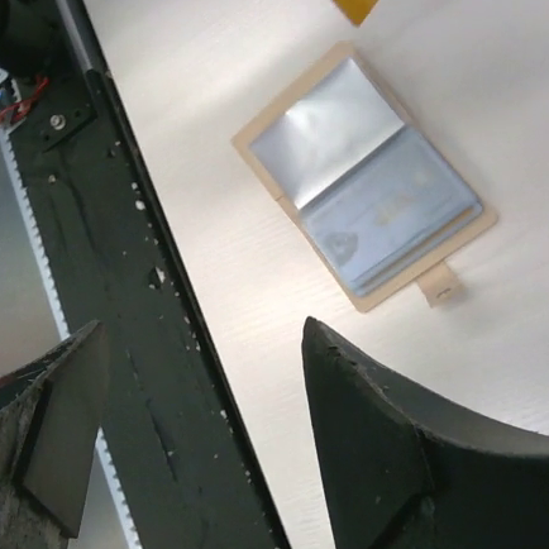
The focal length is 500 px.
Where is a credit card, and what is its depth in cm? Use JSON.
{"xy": [390, 211], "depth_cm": 32.0}
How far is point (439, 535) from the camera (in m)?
0.064
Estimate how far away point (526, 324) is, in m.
0.293
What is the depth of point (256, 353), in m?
0.370
